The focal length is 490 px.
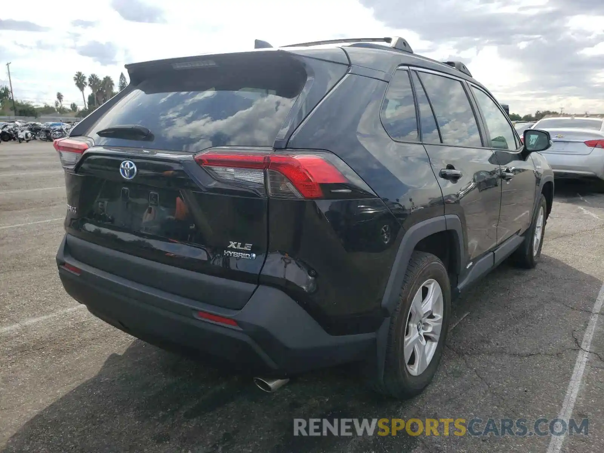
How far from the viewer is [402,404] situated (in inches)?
107

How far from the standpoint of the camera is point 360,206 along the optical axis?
212 cm

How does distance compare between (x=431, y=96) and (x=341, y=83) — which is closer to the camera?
(x=341, y=83)

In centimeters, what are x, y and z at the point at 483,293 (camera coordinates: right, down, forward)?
(164, 60, 442)

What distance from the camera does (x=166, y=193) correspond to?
2174mm

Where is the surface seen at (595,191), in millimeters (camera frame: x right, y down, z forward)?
(6607, -787, 11047)

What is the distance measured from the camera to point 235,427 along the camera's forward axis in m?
2.49

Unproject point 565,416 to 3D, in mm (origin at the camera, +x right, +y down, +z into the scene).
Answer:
(1412, 1018, 2629)

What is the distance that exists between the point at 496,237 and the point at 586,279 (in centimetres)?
176

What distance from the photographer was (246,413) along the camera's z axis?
261 cm

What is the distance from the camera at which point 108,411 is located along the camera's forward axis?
8.52 ft

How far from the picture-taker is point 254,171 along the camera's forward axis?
1985mm

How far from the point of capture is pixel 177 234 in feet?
7.18

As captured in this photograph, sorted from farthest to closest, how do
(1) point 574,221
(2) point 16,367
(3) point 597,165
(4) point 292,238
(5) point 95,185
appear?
(3) point 597,165 → (1) point 574,221 → (2) point 16,367 → (5) point 95,185 → (4) point 292,238

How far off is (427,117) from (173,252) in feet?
5.62

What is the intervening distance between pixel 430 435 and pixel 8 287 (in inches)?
147

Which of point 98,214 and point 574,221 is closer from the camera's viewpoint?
point 98,214

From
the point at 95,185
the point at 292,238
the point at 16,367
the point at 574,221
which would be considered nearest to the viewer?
the point at 292,238

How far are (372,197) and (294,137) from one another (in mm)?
445

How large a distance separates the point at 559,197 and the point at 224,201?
32.6ft

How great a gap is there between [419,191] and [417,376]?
1032mm

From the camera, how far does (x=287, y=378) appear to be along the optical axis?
221 cm

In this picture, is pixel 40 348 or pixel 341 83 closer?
pixel 341 83
